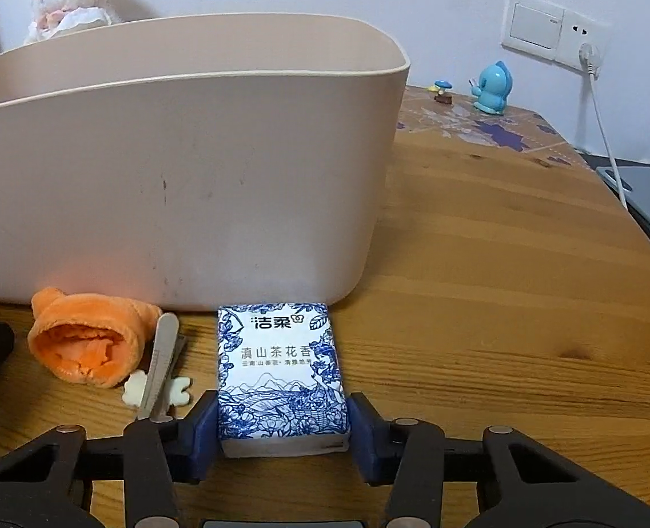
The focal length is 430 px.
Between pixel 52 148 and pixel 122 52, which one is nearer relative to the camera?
pixel 52 148

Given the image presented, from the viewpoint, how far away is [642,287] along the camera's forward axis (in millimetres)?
262

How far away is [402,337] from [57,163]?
0.563ft

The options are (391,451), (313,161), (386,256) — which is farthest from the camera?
(386,256)

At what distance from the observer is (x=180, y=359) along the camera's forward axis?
18.3cm

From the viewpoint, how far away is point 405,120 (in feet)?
1.473

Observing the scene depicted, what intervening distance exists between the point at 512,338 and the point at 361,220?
4.30 inches

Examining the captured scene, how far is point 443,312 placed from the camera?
0.223 m

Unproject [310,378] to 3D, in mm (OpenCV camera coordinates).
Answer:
(-5, 39, 140)

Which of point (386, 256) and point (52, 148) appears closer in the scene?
point (52, 148)

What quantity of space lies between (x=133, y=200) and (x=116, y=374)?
7.5 cm

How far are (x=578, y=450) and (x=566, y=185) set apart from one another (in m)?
0.300

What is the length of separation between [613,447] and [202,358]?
8.14 inches

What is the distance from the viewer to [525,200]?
0.335 meters

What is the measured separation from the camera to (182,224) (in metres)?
0.156

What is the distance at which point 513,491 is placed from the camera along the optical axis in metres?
0.062

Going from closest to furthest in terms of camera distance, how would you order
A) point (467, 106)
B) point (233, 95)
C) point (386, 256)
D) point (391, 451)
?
1. point (391, 451)
2. point (233, 95)
3. point (386, 256)
4. point (467, 106)

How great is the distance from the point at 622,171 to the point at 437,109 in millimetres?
322

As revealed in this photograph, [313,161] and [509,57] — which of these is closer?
[313,161]

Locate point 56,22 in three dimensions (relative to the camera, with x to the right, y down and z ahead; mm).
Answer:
(-331, -324, 404)

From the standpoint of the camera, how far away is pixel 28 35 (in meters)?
0.410

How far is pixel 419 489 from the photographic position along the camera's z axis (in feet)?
0.220

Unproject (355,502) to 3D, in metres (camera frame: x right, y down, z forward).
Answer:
(0.013, 0.088, 0.141)
